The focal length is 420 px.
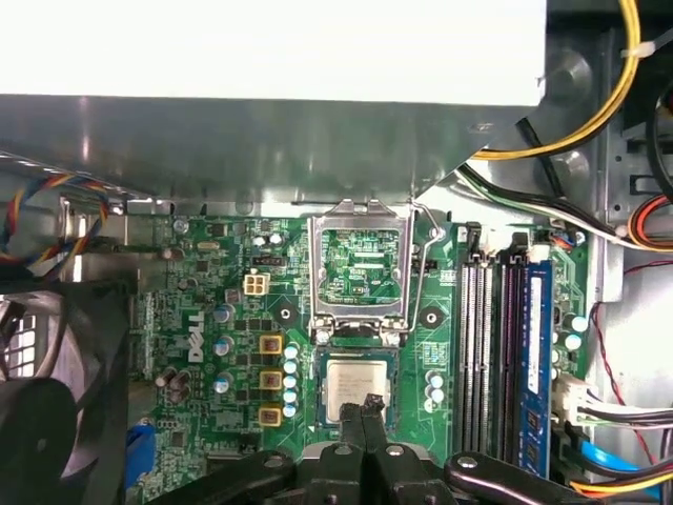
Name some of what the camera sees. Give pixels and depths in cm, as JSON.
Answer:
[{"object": "cpu", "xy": [355, 382], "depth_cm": 20.8}, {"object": "grey metal box", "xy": [263, 138], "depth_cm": 10.1}, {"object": "black fan", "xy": [41, 411], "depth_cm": 11.9}, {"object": "green motherboard", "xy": [200, 315], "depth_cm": 21.6}]

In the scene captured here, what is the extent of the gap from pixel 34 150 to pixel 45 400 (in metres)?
0.07

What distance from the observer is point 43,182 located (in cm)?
13.8

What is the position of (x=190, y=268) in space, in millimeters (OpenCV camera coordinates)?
(-75, 5, 217)

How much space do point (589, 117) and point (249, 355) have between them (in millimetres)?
222

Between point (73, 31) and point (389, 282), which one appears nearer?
point (73, 31)

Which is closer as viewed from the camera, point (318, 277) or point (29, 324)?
point (29, 324)

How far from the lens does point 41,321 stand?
0.16m

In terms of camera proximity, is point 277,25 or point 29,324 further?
point 29,324

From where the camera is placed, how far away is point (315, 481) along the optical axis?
0.09 meters

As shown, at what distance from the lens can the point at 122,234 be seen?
0.19 meters

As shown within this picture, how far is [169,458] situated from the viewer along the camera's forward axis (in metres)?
0.22

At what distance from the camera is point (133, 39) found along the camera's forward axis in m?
0.07

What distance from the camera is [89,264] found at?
0.608ft

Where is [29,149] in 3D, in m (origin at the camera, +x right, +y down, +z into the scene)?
(-0.088, -0.031, 0.119)

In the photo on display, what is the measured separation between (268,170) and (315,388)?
12.1 centimetres

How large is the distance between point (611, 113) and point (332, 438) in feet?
0.63

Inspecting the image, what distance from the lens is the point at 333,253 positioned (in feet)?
0.71
